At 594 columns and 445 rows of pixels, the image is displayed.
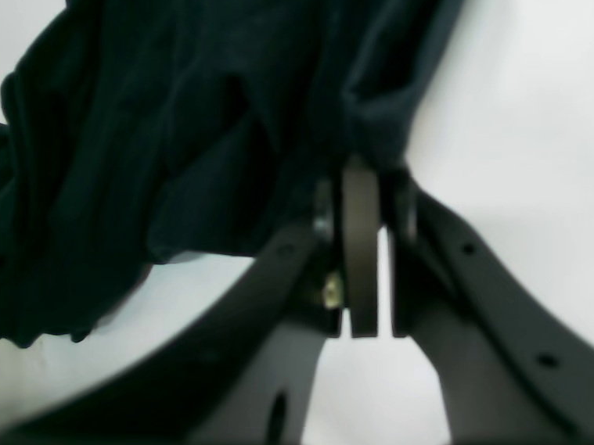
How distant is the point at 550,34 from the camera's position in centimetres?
14.4

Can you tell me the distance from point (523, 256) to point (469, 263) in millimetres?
100

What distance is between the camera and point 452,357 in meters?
0.07

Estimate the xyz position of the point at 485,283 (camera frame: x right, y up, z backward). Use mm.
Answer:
(32, -11, -69)

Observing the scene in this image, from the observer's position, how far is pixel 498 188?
0.16 m

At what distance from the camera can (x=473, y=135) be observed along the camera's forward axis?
16.8 cm

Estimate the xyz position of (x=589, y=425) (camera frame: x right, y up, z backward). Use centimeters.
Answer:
(3.2, -2.2, -4.2)

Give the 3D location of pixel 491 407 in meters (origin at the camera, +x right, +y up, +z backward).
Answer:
(0.029, -0.028, -0.060)

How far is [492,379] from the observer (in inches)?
2.31

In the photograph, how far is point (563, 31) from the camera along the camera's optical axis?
5.51 inches

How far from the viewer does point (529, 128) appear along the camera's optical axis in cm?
15.2

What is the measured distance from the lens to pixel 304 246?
3.51 inches

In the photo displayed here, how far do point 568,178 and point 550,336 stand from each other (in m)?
0.11

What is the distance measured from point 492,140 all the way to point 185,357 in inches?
5.78

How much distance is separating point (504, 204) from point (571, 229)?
0.03 meters

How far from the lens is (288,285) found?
0.251 ft

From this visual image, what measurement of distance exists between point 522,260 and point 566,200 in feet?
0.09
